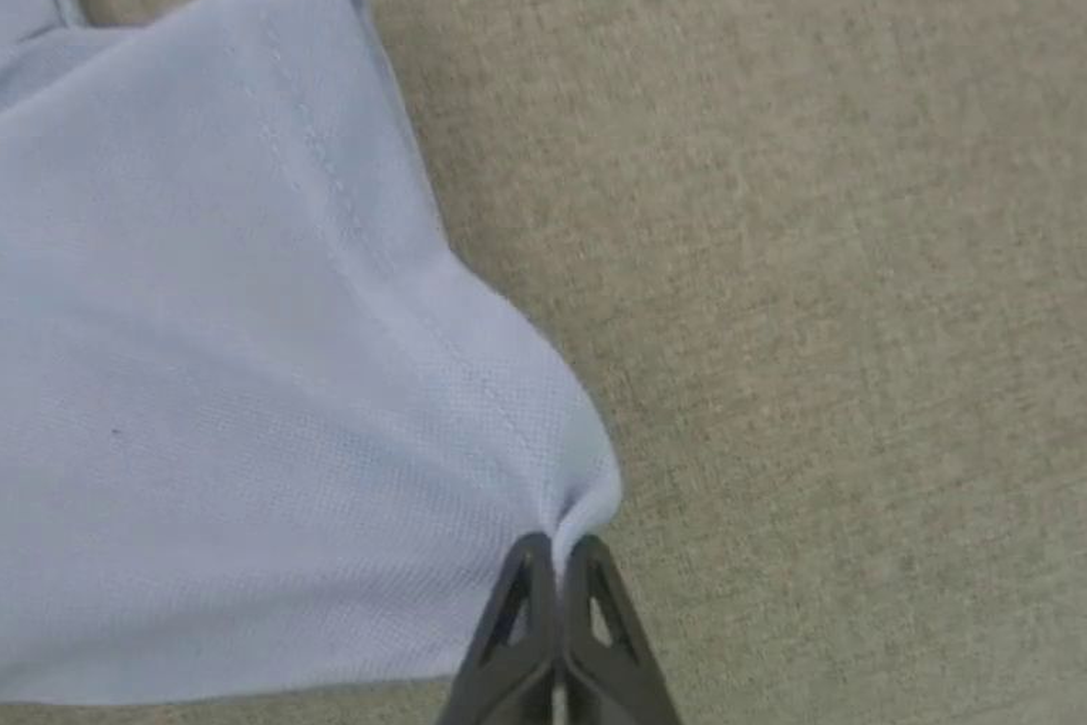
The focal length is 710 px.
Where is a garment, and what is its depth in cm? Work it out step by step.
Location: (83, 451)
Opposite edges: (138, 27), (138, 704)
Span in the image = 704 - 27 = 677 px
Actual span: about 13.0 cm
Depth = focal length * actual span / span in the image = 710 * 13.0 / 677 = 13.6 cm
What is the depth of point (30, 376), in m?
0.13
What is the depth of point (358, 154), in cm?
12.8
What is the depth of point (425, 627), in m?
0.14
